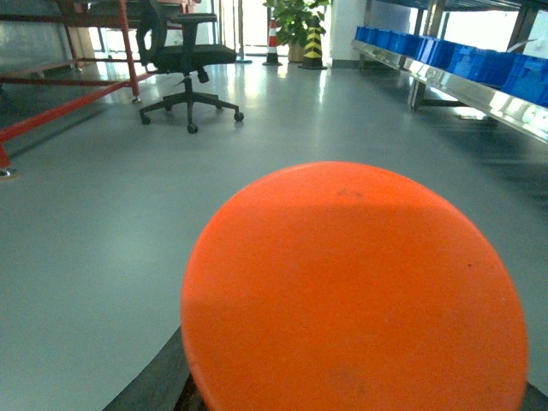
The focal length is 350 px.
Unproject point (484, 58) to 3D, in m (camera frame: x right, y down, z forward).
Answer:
(0.950, -0.720, 1.586)

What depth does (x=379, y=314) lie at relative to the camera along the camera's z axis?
0.221 ft

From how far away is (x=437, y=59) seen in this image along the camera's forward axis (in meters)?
2.04

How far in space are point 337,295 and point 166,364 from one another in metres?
0.04

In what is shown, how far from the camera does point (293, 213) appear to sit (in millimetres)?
75

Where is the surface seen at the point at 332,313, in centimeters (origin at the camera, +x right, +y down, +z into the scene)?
(1.0, 2.0, 6.8)

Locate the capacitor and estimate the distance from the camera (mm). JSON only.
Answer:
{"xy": [355, 291], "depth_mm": 69}

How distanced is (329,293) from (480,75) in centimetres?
193.7

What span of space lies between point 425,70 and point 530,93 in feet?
2.90

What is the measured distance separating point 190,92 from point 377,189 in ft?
7.77

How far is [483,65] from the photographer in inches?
63.01

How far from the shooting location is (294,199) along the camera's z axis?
0.08 metres

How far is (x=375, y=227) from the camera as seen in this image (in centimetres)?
7.3

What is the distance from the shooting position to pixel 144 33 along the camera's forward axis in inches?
79.21

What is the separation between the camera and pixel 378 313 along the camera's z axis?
6.7 cm
